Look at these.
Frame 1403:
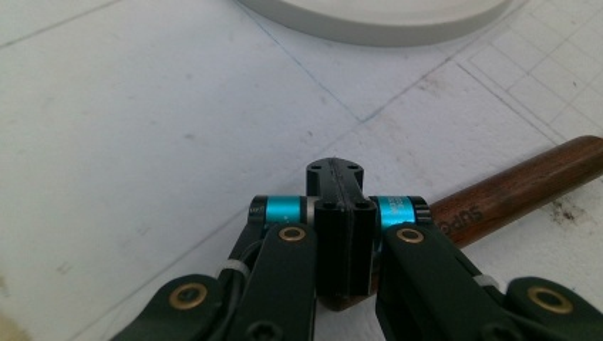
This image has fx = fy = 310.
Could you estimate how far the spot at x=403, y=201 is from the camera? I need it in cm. 8.4 cm
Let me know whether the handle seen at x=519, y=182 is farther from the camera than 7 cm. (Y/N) Y
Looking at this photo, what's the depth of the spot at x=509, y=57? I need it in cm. 15.7 cm
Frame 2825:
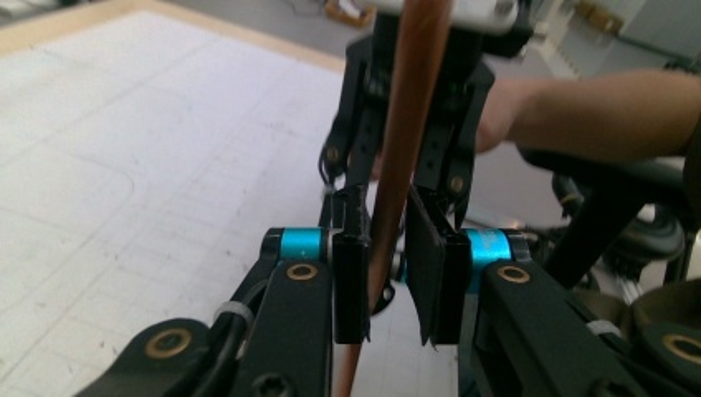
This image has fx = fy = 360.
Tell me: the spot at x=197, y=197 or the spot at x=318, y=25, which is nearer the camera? the spot at x=197, y=197
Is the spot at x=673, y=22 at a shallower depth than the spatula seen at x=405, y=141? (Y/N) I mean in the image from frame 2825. N
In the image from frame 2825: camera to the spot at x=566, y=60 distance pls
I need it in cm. 327.7 cm
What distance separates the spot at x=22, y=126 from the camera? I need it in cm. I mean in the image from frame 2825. 31.1 cm
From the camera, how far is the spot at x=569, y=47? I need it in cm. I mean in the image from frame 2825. 358.4 cm
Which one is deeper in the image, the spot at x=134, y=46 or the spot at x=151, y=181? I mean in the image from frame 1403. the spot at x=134, y=46
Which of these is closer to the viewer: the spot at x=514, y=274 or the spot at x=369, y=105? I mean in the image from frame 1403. the spot at x=514, y=274
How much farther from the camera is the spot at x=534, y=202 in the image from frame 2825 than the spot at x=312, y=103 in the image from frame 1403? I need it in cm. 145.3 cm
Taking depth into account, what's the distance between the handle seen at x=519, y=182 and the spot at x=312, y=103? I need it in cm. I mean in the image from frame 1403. 8.7 cm
